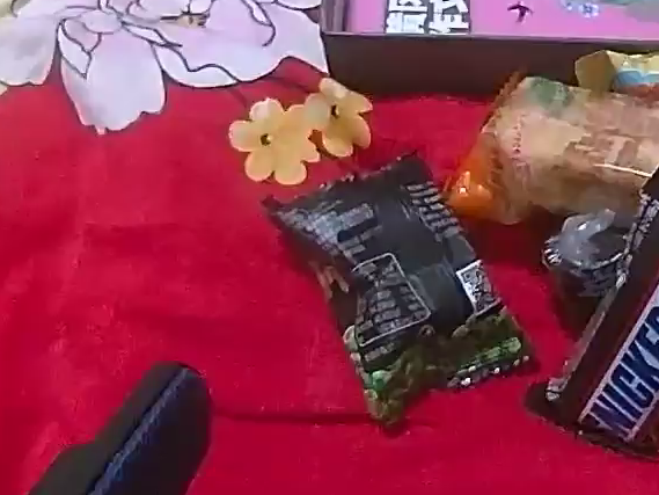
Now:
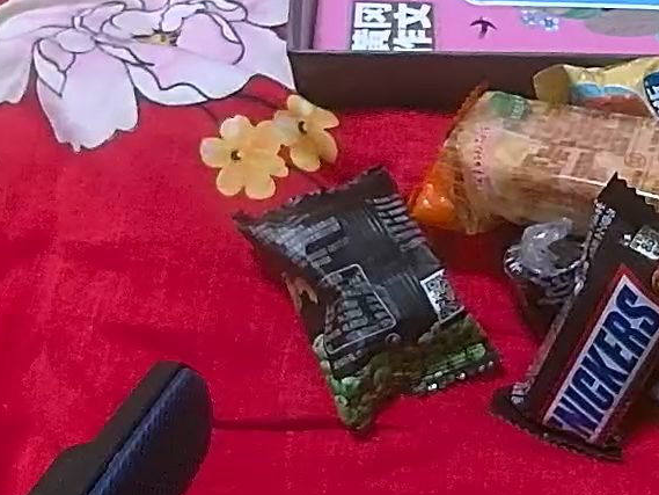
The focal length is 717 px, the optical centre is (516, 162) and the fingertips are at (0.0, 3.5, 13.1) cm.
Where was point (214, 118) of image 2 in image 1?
[244, 101]
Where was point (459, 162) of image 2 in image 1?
[497, 150]
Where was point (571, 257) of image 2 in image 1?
[613, 250]
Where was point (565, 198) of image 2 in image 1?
[608, 189]
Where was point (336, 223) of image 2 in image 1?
[369, 210]
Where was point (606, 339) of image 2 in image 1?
[647, 335]
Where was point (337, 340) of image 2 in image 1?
[369, 332]
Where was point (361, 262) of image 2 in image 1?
[394, 251]
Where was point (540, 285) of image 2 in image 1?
[579, 278]
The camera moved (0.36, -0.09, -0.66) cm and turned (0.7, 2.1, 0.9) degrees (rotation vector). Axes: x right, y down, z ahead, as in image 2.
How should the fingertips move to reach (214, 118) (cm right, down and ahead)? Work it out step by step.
In image 1: (244, 101)
Lens distortion: too large to triangulate
Depth ≈ 21.0 cm
Right of the camera ≈ -9.4 cm
Down from the camera ≈ -1.4 cm
From the fingertips = (right, down, depth) - fingertips = (-9.4, -1.4, 21.0) - (0.0, 3.5, 13.1) = (-9.4, -4.9, 7.9) cm
If I closed now, would that point be between the fingertips? no
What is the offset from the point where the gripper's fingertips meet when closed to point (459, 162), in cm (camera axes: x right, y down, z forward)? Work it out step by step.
In image 1: (497, 150)
Lens distortion: small
Without the rotation = (497, 150) rotated by (-0.7, -2.1, -0.9) degrees = (471, 159)
Disparity in x = 471 - 459 = 12 px
Pixels from centre = 471 - 516 = -45 px
Depth = (focal length * move right - pixels from centre * move ahead) / disparity = (717 * 0.36 - (-45) * (-0.66)) / 12 = (258.12 - 29.7) / 12 = 228.42 / 12 = 19.0 cm
Right of the camera = (x - centre x) * depth / focal length = (459 - 516) * 19.0 / 717 = -1.5 cm
Down from the camera = (y - centre y) * depth / focal length = (162 - 162) * 19.0 / 717 = 0.0 cm
From the fingertips = (right, down, depth) - fingertips = (-1.5, 0.0, 19.0) - (0.0, 3.5, 13.1) = (-1.5, -3.5, 5.9) cm
If I closed now, would that point be between the fingertips? no
